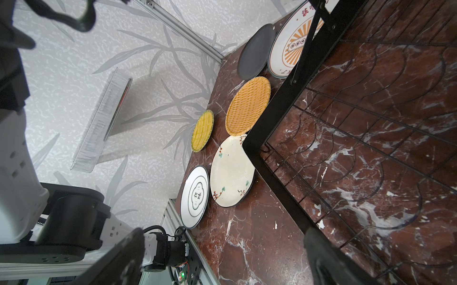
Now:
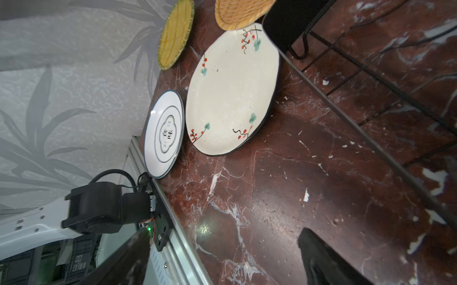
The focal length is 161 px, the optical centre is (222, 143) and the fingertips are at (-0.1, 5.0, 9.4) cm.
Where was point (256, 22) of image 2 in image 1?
[245, 133]
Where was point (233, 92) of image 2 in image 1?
[237, 168]
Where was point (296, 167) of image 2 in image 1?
[270, 210]
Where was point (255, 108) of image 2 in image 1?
[248, 177]
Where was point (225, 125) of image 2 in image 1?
[233, 188]
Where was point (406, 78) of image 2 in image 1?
[304, 164]
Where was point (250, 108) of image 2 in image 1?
[245, 178]
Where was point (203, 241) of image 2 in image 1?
[223, 271]
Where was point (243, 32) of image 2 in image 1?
[240, 136]
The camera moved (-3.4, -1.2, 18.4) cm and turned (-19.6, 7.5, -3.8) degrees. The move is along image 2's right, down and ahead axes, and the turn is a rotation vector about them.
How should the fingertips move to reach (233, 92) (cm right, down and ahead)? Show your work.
In image 1: (237, 168)
Lens distortion: small, but non-square pixels can throw off triangulation
Depth ≈ 25.4 cm
Right of the camera ≈ 1.7 cm
Down from the camera ≈ -7.5 cm
From the fingertips = (right, down, depth) − fingertips = (1.7, -7.5, 25.4) − (-0.1, 5.0, 9.4) = (1.8, -12.5, 16.0) cm
Is that point where the fingertips would close? no
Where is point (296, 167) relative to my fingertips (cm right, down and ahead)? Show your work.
In image 1: (270, 210)
Lens distortion: small
Corrected for the turn = (270, 210) rotated by (19.6, -7.5, 3.8) degrees = (243, 152)
Shift in x = 243 − 296 = -53 px
Pixels from centre = 243 − 222 = 21 px
Depth = (focal length × move right − pixels from centre × move ahead) / shift = (161 × (-3.4) − 21 × 18.4) / (-53) = (-547.4 − 386.4) / (-53) = -933.8 / (-53) = 17.6 cm
Right of the camera = (x − centre x) × depth / focal length = (296 − 222) × 17.6 / 161 = 8.1 cm
Down from the camera = (y − centre y) × depth / focal length = (167 − 143) × 17.6 / 161 = 2.6 cm
From the fingertips = (right, down, depth) − fingertips = (8.1, 2.6, 17.6) − (-0.1, 5.0, 9.4) = (8.2, -2.4, 8.2) cm
Is that point where the fingertips would close? no
